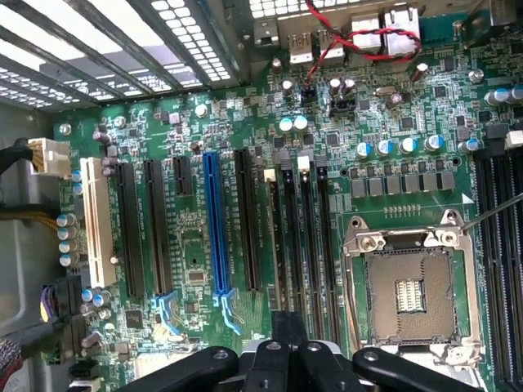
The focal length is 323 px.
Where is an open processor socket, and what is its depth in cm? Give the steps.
Location: (408, 293)
Endpoints: (350, 296), (476, 287)
Size in the image = sqrt((476 - 350)**2 + (296 - 287)**2) = 126 px
Actual size ~ 7.5 cm
Distance from the camera = focal length * actual size / size in the image = 323 * 7.5 / 126 = 19.2 cm
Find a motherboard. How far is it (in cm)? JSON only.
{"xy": [195, 269], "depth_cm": 21.6}
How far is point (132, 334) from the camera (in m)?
0.223
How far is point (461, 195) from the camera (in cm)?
19.3
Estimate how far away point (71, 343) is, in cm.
21.1
